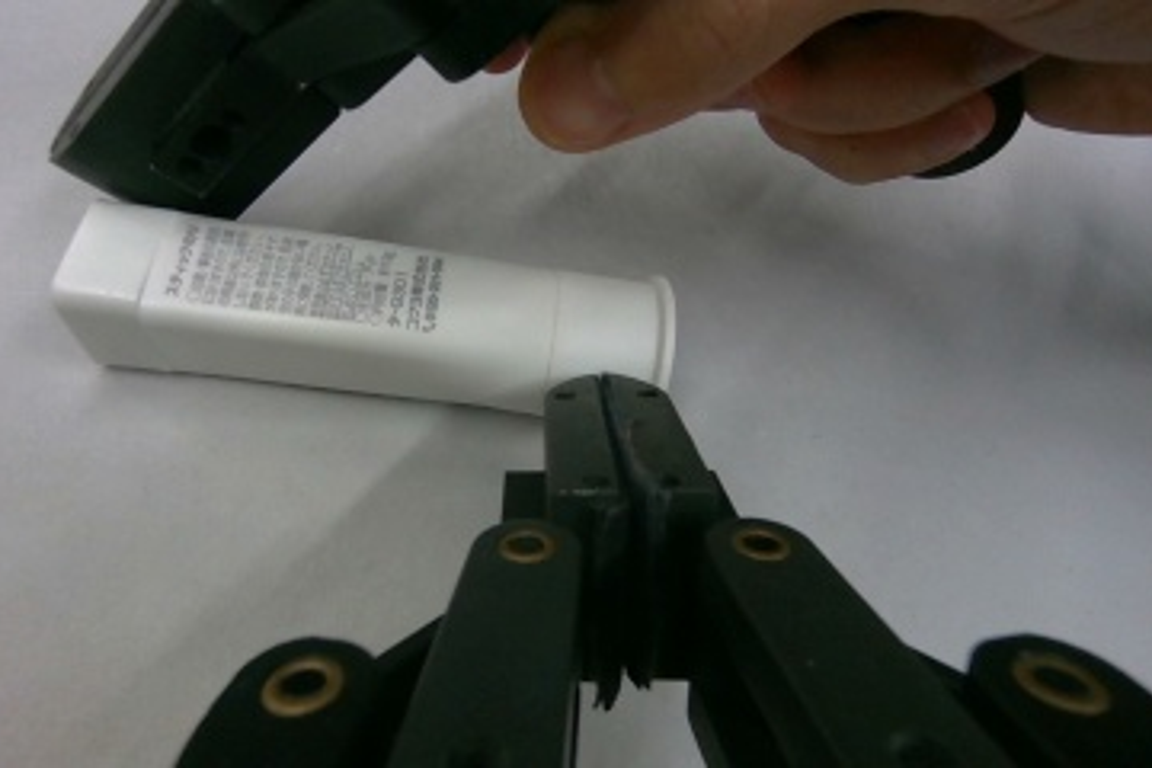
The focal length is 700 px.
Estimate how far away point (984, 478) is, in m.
0.14
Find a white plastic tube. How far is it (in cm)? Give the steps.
Pixel: (363, 315)
Opposite edges: (56, 277), (671, 363)
Size in pixels = sqrt((671 - 56)**2 + (363 - 277)**2) = 621 px
Real size ~ 9.3 cm
Distance = focal length * real size / size in pixels = 700 * 9.3 / 621 = 10.5 cm
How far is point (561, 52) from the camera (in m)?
0.08
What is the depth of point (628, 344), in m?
0.11
